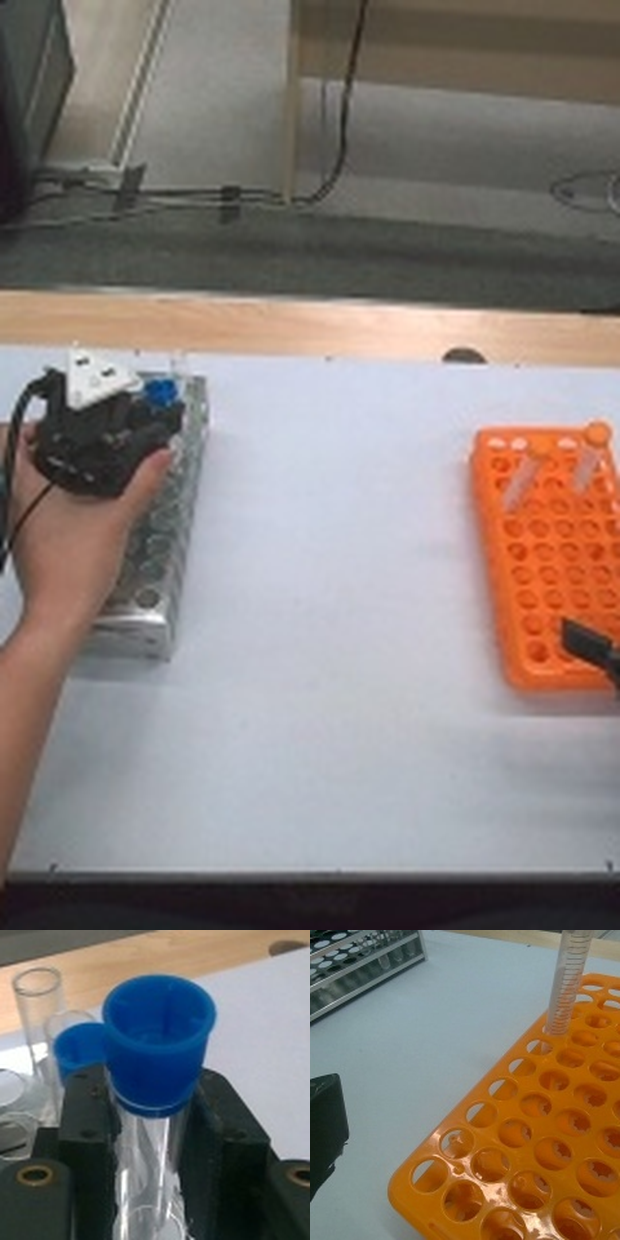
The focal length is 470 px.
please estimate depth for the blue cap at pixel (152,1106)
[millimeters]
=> That's 81 millimetres.
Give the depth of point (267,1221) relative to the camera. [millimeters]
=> About 77 millimetres.
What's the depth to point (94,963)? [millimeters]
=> Estimated at 392 millimetres.
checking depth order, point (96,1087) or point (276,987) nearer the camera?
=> I'd say point (96,1087).
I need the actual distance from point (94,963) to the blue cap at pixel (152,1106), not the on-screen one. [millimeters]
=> roughly 332 millimetres
